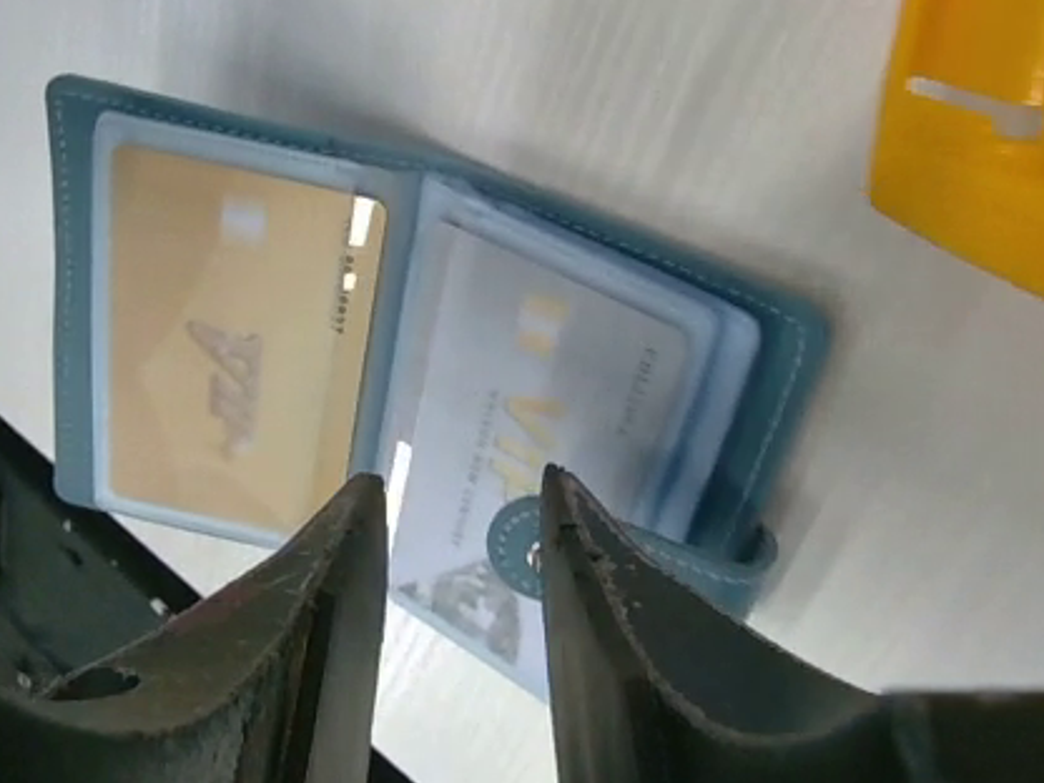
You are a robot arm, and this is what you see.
i wonder if the yellowish card is wider than 3 centimetres
a) No
b) Yes
Answer:
b
